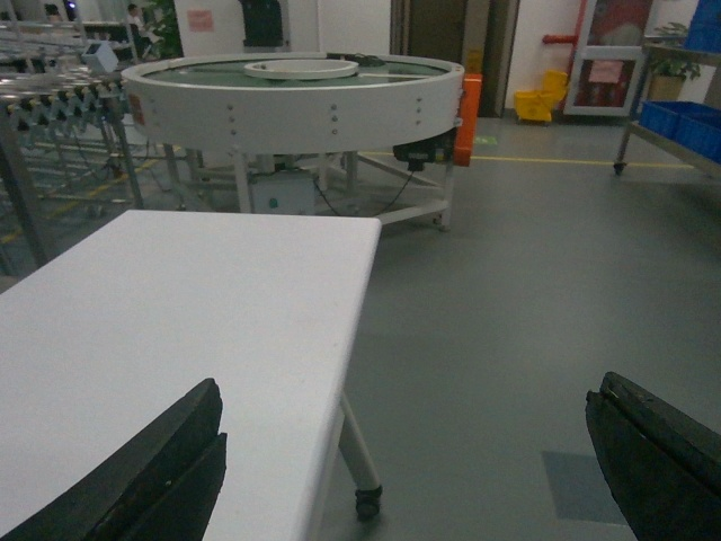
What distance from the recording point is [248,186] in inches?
69.80

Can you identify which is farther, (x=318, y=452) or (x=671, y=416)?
(x=318, y=452)

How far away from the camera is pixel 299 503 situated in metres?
0.345

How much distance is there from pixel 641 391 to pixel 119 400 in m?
0.467

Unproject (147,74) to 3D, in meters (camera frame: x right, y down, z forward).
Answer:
(-1.077, -1.001, 2.198)

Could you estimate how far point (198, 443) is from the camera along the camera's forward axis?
0.088m

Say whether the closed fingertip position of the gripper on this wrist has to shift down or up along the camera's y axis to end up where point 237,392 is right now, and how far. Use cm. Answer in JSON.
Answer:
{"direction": "down", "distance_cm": 8.7}

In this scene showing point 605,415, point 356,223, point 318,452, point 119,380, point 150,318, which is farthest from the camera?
point 356,223

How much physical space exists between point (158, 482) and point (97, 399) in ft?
1.442

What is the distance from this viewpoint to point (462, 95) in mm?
2138

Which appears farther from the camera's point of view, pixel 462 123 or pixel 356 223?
pixel 462 123

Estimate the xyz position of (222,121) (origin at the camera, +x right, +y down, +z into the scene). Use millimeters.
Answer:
(-534, -582, 1650)

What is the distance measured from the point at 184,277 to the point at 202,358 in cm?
19.3

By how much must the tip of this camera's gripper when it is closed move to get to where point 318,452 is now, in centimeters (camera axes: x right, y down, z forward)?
(-5.3, 12.2, 28.6)

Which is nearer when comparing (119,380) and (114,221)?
(119,380)

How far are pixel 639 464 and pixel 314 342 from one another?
1.461ft

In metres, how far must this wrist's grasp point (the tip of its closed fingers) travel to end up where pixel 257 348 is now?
0.432

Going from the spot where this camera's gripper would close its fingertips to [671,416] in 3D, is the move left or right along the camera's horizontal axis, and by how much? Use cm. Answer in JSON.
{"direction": "right", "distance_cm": 4.6}

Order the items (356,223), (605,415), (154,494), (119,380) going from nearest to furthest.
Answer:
(154,494), (605,415), (119,380), (356,223)

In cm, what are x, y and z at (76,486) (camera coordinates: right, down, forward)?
(-4.5, 3.1, 6.9)

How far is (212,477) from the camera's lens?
0.097 m

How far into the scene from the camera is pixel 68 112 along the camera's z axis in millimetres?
1916

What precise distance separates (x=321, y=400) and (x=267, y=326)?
0.473 ft

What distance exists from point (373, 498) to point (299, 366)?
0.760m

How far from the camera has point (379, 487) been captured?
109.2 cm

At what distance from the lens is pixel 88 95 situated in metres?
2.039

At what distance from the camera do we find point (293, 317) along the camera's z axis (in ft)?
1.838
